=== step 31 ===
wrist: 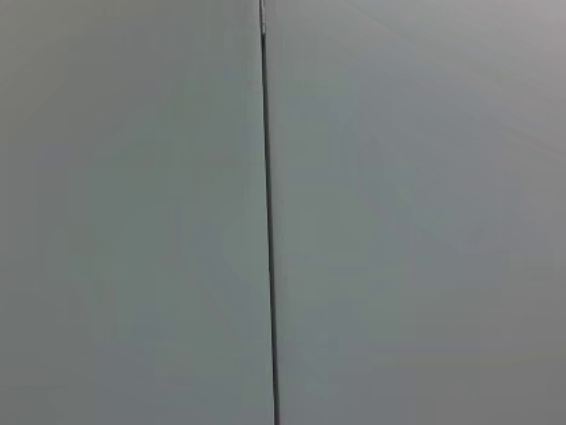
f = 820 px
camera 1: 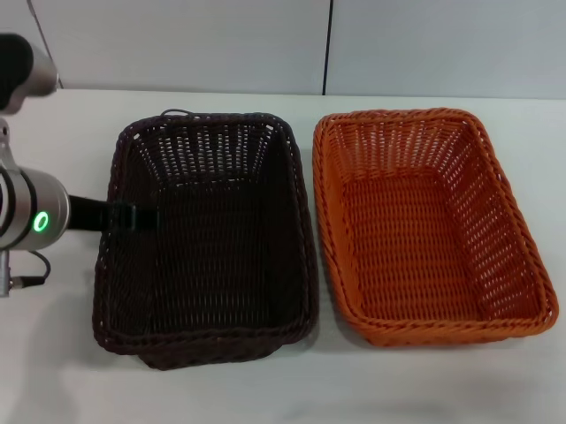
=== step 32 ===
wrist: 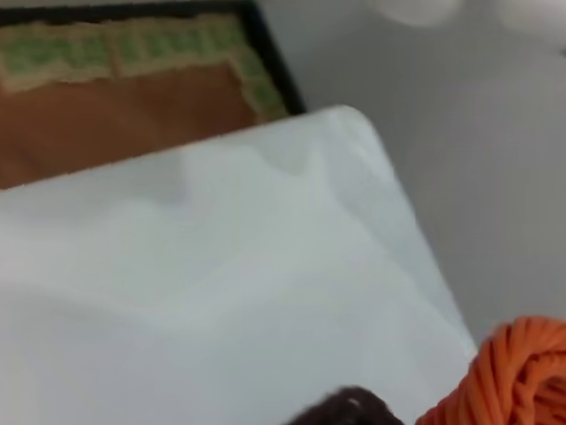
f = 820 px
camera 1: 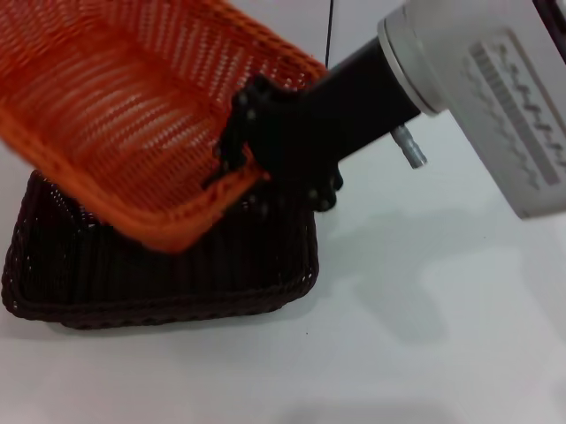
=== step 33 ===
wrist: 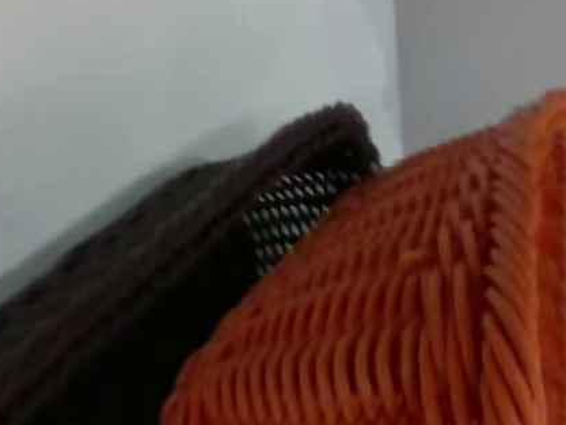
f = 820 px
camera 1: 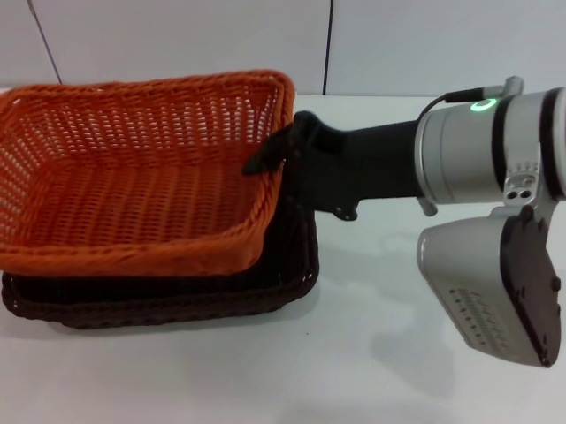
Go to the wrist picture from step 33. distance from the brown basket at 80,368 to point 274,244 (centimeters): 21.2
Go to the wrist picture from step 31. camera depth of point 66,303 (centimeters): 51.3
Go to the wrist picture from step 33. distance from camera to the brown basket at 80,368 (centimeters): 24.4
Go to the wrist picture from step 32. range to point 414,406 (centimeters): 60.7
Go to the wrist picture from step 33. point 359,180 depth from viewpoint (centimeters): 41.1
